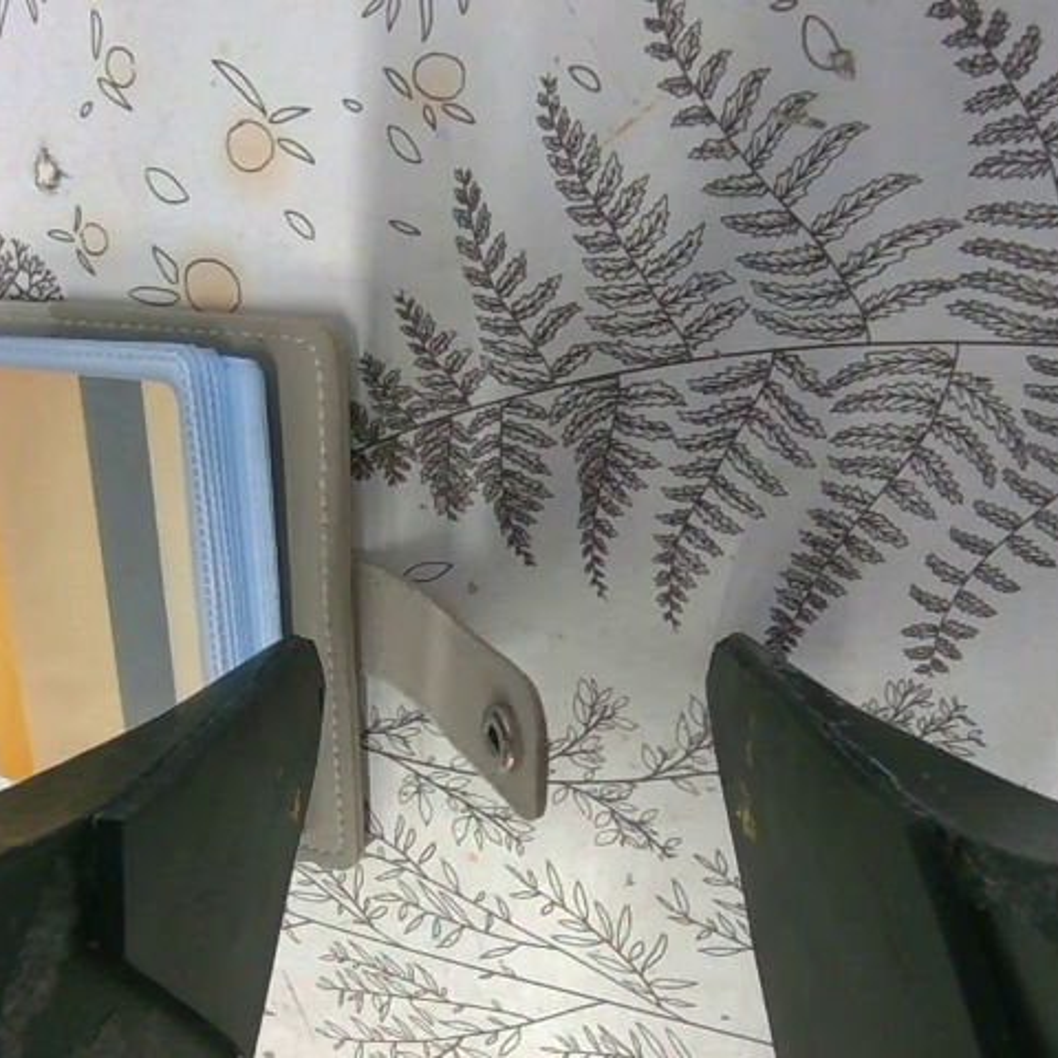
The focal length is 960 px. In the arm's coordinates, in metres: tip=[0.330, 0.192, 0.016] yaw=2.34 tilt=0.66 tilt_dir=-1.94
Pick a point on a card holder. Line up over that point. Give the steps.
Card holder: at (472, 693)
Going straight down, the gripper lands at: (537, 627)
Error right in the image ≈ -0.009 m
Error up in the image ≈ -0.009 m
Image right, in the arm's axes = (cos(yaw), sin(yaw)) = (cos(2.34), sin(2.34)) = (-0.696, 0.718)
Image up, in the arm's axes = (-sin(yaw), cos(yaw)) = (-0.718, -0.696)
Move = error right * image right + error up * image up = -0.009 * (-0.696, 0.718) + (-0.009) * (-0.718, -0.696) = (0.013, 0.000) m
New position = tip + move = (0.330, 0.192) + (0.013, 0.000) = (0.343, 0.192) m
Distance to move = sqrt(0.013^2 + 0.000^2) = 0.013 m
Lined up already (within 0.02 m)? 0.013 < 0.02, so yes
